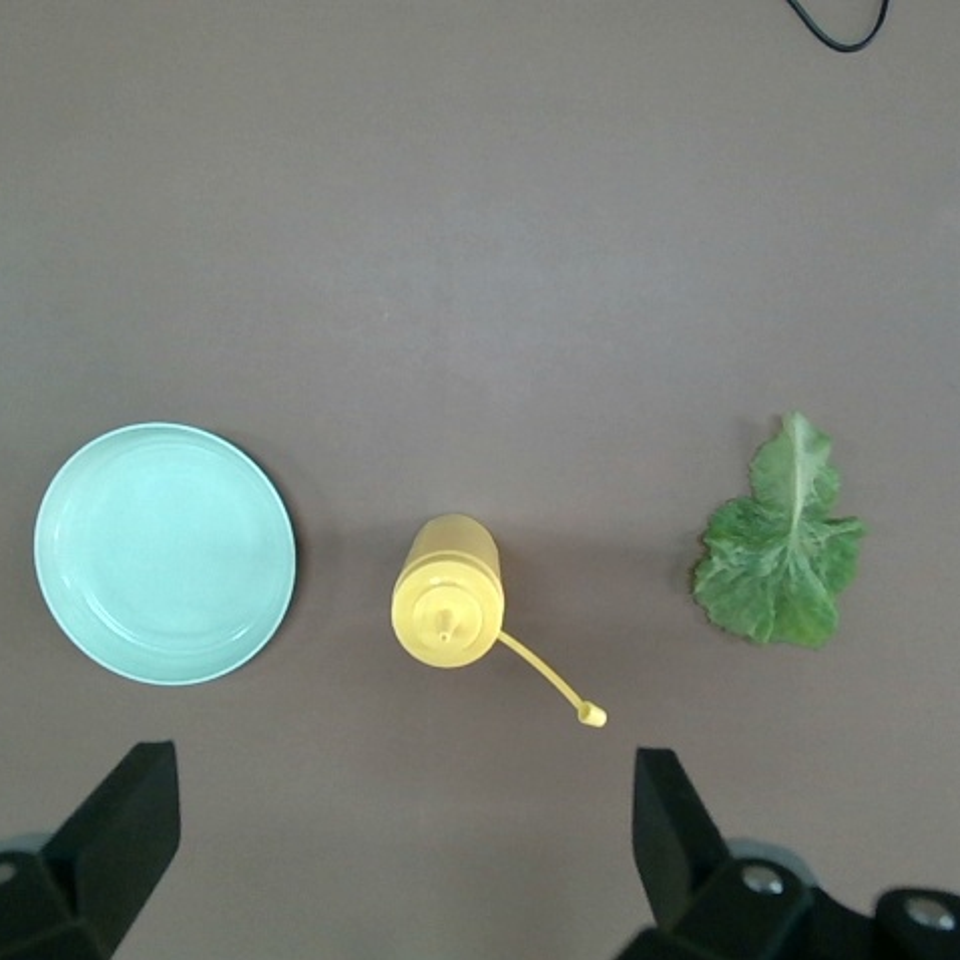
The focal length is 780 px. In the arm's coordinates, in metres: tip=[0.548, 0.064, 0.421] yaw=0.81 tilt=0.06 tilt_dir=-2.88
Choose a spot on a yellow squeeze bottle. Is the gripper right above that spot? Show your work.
Yellow squeeze bottle: pixel (448, 593)
Where the gripper would land: (473, 524)
Error right in the image ≈ -0.009 m
Error up in the image ≈ -0.021 m
Image right, in the arm's axes = (cos(yaw), sin(yaw)) = (cos(0.81), sin(0.81)) = (0.689, 0.724)
Image up, in the arm's axes = (-sin(yaw), cos(yaw)) = (-0.724, 0.689)
Move = error right × image right + error up × image up = -0.009 × (0.689, 0.724) + (-0.021) × (-0.724, 0.689) = (0.009, -0.021) m
Target = tip + move = (0.548, 0.064) + (0.009, -0.021) = (0.557, 0.043) m
Length of the move = √(0.009² + (-0.021)²) = 0.023 m
Lined up (within 0.02 m)? 0.023 ≥ 0.02, so no
